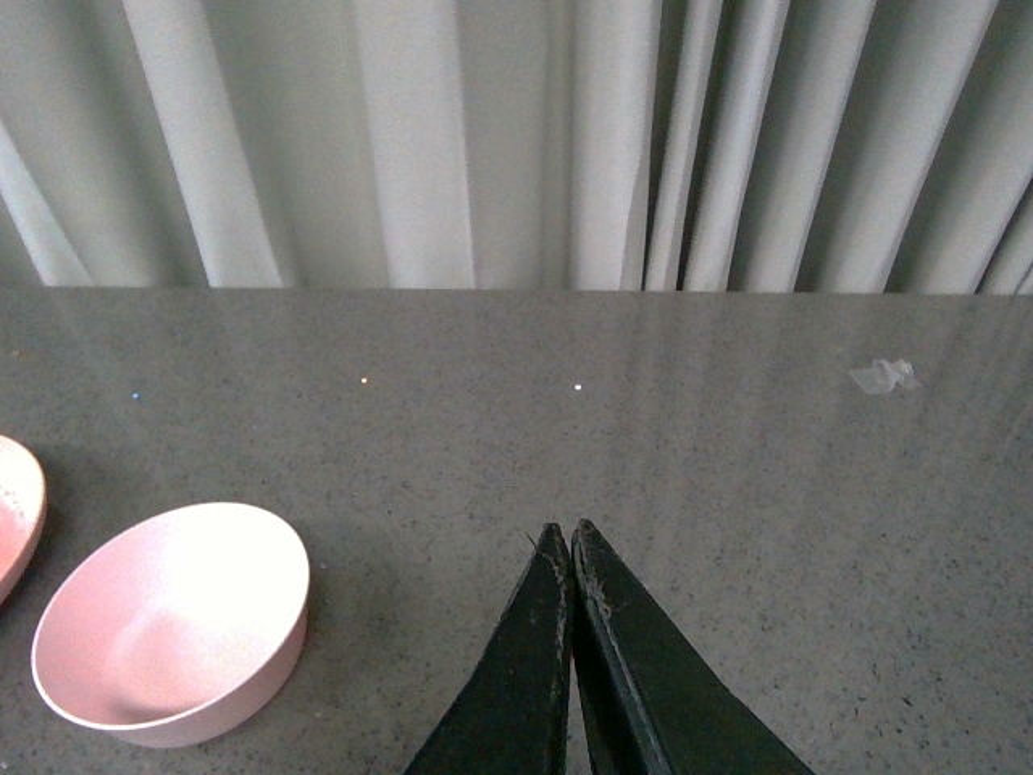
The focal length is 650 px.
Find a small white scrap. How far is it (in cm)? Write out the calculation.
Pixel: (877, 380)
Endpoints: (851, 376), (914, 376)
Apparent size = 914 - 851 = 63 px
True size ≈ 5.3 cm
Depth = focal length × true size / apparent size = 650 × 5.3 / 63 = 54.7 cm
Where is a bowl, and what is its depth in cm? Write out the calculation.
Pixel: (170, 636)
Endpoints: (135, 741), (214, 504)
Apparent size = √((214 - 135)² + (741 - 504)²) = 250 px
True size ≈ 12.0 cm
Depth = focal length × true size / apparent size = 650 × 12.0 / 250 = 31.2 cm
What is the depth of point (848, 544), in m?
0.38
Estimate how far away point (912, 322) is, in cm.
60.5
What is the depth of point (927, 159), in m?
0.54
